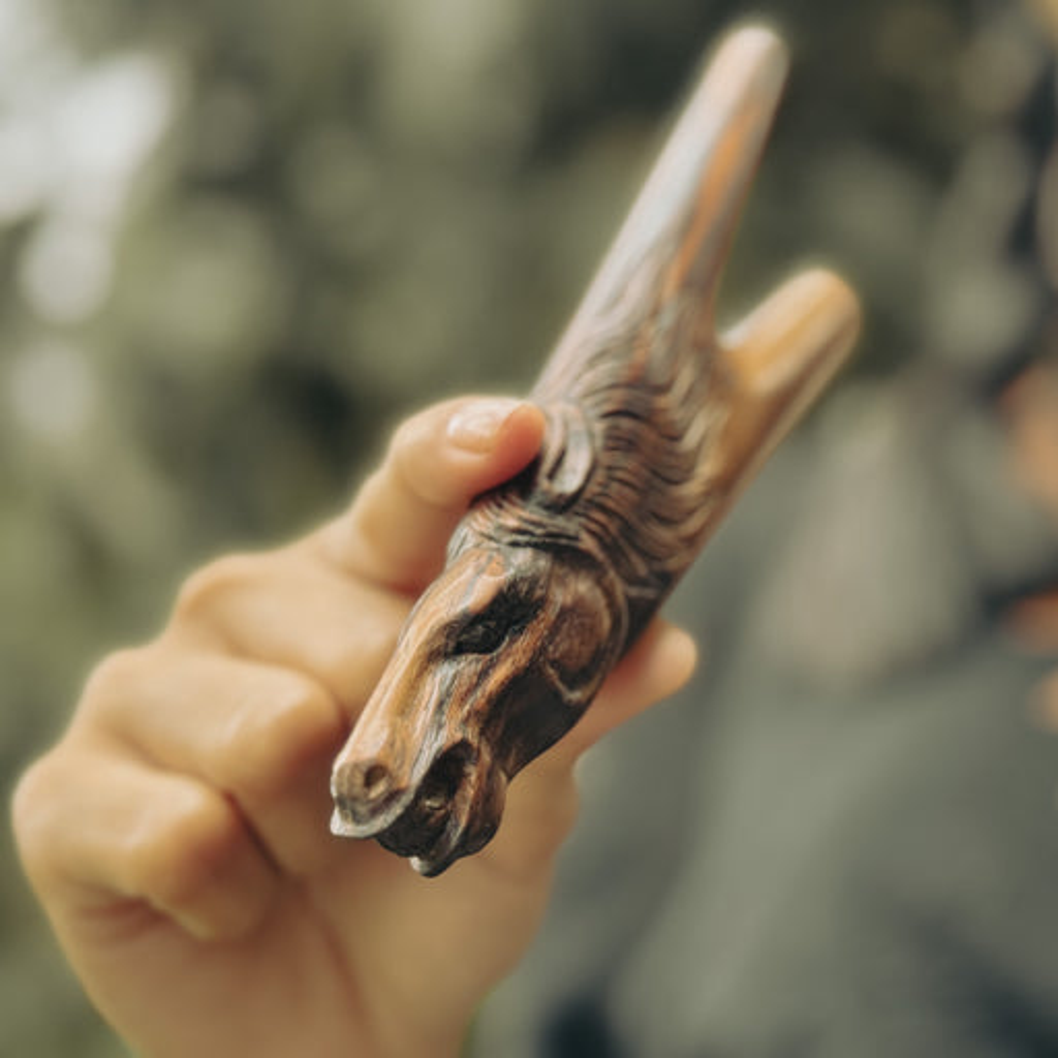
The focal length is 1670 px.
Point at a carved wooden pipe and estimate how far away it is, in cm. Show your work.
Pixel: (598, 488)
Edge pixels: (399, 854), (784, 54)
Apparent size = √((784 - 399)² + (854 - 54)²) = 888 px
Real size ≈ 12.5 cm
Depth = focal length × real size / apparent size = 1670 × 12.5 / 888 = 23.5 cm
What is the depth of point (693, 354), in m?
0.256
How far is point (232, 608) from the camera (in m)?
0.271
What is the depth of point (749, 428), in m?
0.263
